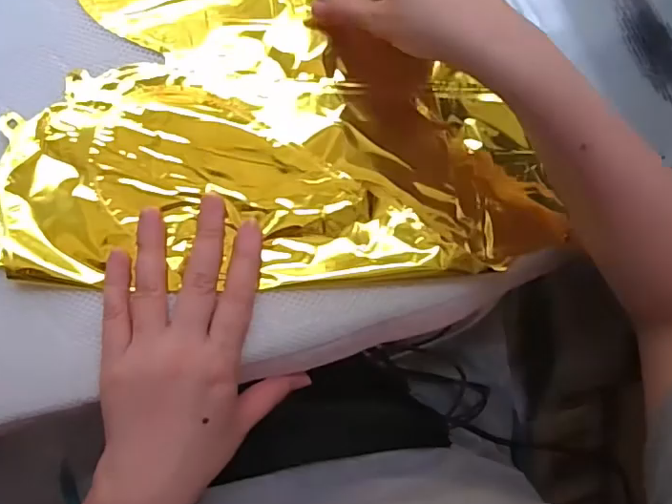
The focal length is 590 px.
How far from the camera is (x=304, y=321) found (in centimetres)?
35.8

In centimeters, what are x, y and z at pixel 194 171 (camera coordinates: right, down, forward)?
(-8.6, -4.9, 34.9)

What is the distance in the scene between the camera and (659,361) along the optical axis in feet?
1.049

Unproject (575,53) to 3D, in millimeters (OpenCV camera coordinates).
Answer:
(195, -152, 424)

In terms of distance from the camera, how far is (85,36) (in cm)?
34.3

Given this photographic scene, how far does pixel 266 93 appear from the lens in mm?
364

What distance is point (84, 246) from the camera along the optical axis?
32.7cm

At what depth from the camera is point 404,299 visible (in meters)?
0.367

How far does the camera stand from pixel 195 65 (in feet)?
1.169

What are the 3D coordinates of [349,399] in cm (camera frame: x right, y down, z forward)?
(1.3, 12.7, 49.7)

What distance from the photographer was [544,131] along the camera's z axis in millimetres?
312

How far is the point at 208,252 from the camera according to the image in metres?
0.339
